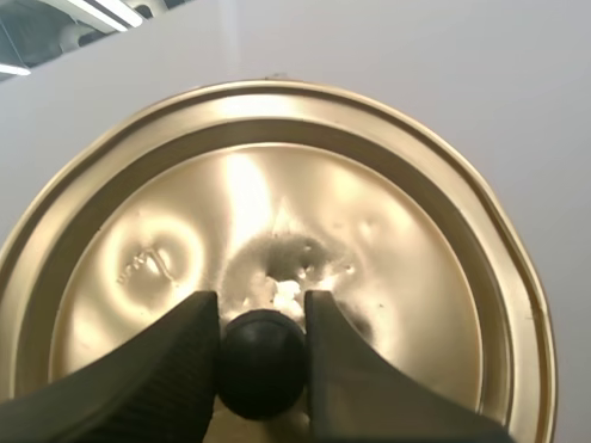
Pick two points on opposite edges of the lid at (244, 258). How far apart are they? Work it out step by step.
Physical size ≈ 15.6 cm
Edges: (13, 232), (542, 292)
Apparent size = √((542 − 13)² + (292 − 232)²) = 532 px
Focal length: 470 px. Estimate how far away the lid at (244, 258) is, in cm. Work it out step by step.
Distance = focal length × physical size ÷ apparent size = 470 × 15.6 ÷ 532 = 13.8 cm
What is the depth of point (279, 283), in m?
0.14
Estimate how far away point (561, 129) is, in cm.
26.7
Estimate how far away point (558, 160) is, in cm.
26.3
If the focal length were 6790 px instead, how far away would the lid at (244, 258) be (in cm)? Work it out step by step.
Distance = focal length × physical size ÷ apparent size = 6790 × 15.6 ÷ 532 = 199.1 cm
